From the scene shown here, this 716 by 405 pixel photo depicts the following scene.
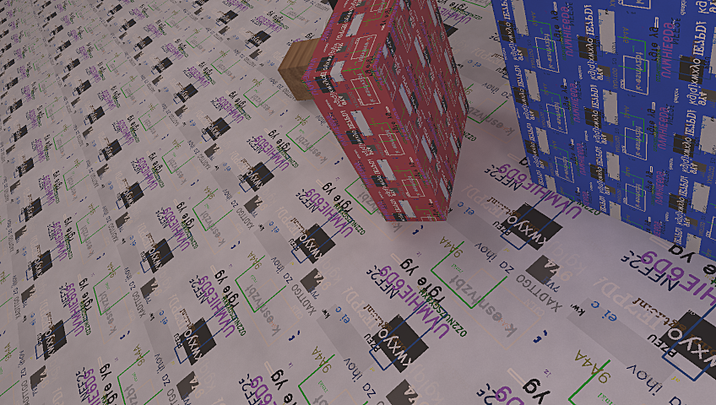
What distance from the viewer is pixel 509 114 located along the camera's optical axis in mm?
538

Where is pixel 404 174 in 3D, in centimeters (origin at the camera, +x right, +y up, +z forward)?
(4.0, 2.4, 44.3)

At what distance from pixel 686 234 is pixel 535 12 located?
197 millimetres

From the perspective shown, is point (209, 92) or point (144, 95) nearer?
point (209, 92)

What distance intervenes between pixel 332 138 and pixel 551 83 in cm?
32.0

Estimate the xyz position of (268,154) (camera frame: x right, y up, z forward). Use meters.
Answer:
(-0.115, 0.061, 0.659)

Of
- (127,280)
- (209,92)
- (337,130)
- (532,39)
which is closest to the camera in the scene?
(532,39)

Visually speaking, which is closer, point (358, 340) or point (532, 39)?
point (532, 39)

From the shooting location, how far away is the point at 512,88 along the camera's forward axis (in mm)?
390

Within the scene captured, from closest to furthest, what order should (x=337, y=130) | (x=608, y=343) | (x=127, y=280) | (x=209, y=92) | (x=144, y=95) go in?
1. (x=608, y=343)
2. (x=337, y=130)
3. (x=127, y=280)
4. (x=209, y=92)
5. (x=144, y=95)

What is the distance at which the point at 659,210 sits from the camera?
37.2 cm

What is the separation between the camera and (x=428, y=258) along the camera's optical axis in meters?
0.47

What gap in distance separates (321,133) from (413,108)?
9.70 inches

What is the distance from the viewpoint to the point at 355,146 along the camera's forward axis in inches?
16.89

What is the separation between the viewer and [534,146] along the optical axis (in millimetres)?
427

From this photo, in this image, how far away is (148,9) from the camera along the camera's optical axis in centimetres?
118.3

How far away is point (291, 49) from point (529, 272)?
1.444ft

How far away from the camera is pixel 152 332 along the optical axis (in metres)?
0.55

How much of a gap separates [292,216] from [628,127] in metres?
0.35

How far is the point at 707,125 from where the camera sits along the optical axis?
0.945 ft

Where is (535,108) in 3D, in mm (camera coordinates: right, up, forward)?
(135, 71, 388)

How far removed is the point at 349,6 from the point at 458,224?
21.5 cm
